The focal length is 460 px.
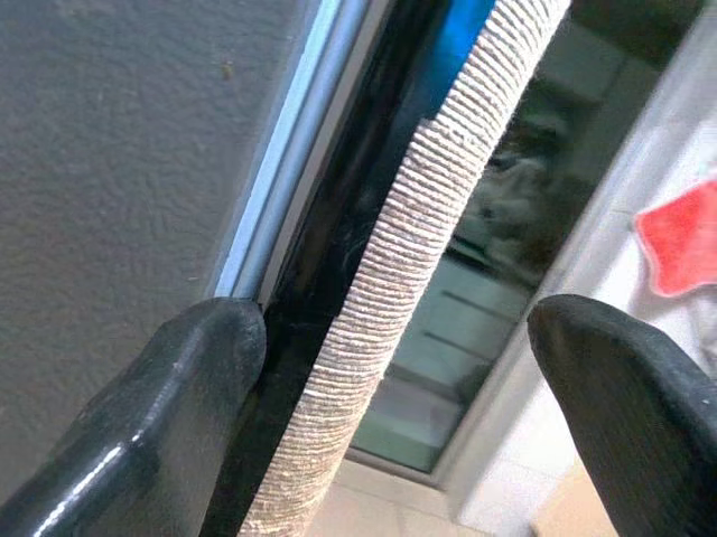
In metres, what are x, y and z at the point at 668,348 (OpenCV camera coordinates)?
(0.045, 0.011, 0.068)

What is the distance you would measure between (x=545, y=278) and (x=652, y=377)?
115.8cm

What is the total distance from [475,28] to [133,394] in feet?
0.261

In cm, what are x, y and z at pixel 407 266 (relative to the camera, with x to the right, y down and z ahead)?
(0.8, -0.1, 9.4)

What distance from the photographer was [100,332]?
0.341 ft

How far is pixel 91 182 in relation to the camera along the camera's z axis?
9.5 centimetres

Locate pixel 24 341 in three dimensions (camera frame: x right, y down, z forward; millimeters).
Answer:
(-79, 16, 105)

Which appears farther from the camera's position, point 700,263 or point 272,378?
point 700,263

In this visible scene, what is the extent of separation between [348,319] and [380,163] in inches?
1.25

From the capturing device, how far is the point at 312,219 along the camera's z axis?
89 mm

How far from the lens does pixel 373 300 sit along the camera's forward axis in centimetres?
9.5

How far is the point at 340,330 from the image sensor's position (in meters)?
0.095

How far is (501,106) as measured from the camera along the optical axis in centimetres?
8.8

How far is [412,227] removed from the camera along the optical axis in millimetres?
91

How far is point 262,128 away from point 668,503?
0.093 meters

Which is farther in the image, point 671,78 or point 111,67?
point 671,78

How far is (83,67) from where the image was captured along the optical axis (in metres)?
0.091

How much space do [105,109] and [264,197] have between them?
37 millimetres

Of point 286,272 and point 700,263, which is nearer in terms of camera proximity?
point 286,272

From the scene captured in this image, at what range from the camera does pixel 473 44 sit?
0.081 metres
